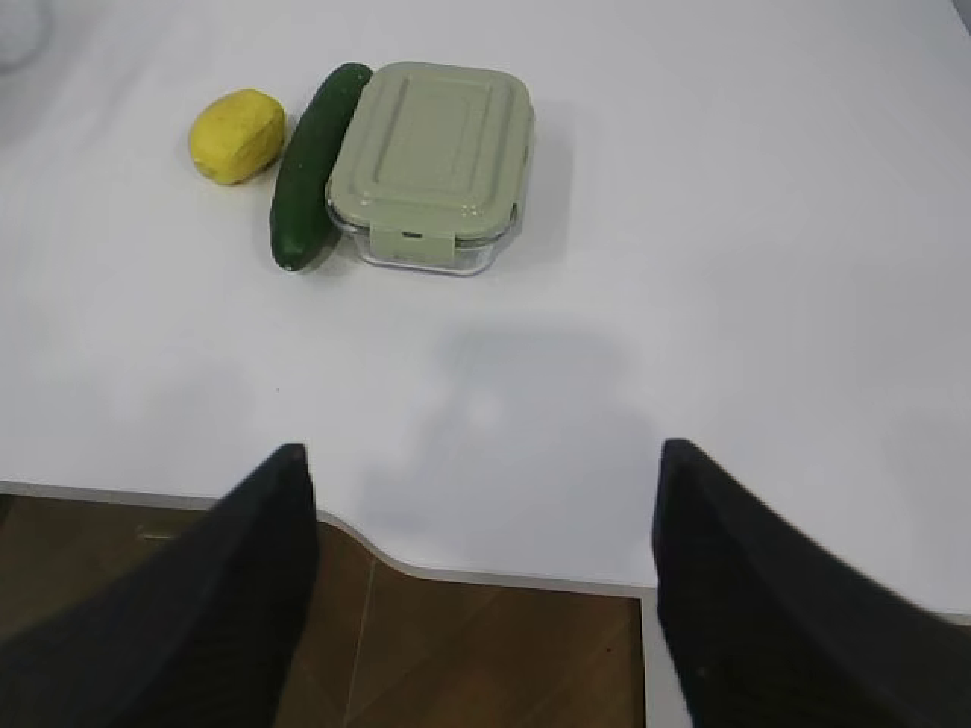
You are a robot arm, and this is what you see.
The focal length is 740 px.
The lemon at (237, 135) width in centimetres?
Around 6.5 cm

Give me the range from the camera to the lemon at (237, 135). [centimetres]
Around 45.3 cm

